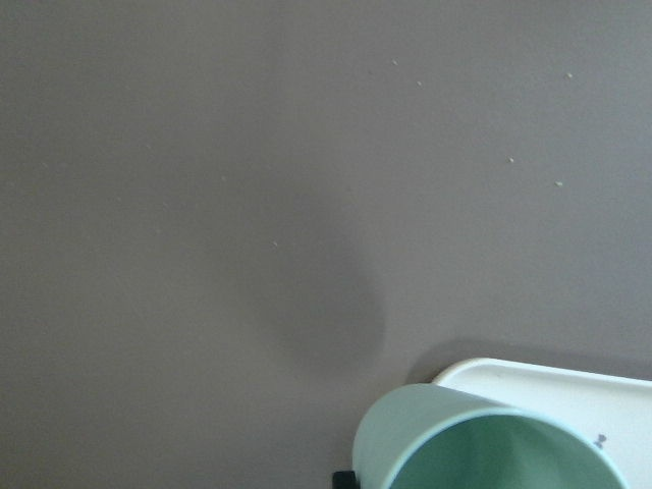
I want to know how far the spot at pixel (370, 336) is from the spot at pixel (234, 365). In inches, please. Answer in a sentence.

I'd say 2.9 inches.

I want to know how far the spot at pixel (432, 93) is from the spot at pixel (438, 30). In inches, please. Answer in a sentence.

I'd say 1.3 inches.

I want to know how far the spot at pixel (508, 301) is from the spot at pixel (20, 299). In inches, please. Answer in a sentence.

I'd say 10.0 inches.

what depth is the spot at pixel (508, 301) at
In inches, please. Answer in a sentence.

I'd say 10.3 inches.

